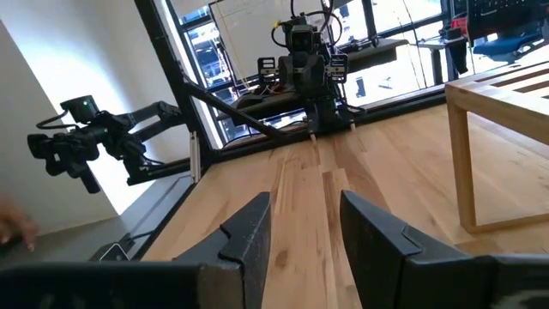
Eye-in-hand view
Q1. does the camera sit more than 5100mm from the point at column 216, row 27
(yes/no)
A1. No

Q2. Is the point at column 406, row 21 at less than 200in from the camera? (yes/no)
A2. Yes

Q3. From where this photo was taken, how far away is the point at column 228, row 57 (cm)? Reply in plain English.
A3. The z-distance from the camera to the point at column 228, row 57 is 325.2cm.

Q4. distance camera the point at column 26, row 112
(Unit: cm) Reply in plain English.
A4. Looking through the camera, the point at column 26, row 112 is about 254.2cm away.

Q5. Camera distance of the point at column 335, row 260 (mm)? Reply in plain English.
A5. The estimated depth of the point at column 335, row 260 from the camera is 331mm.

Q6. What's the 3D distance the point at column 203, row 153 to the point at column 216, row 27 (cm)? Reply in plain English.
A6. The actual distance between the point at column 203, row 153 and the point at column 216, row 27 is close to 285.6cm.

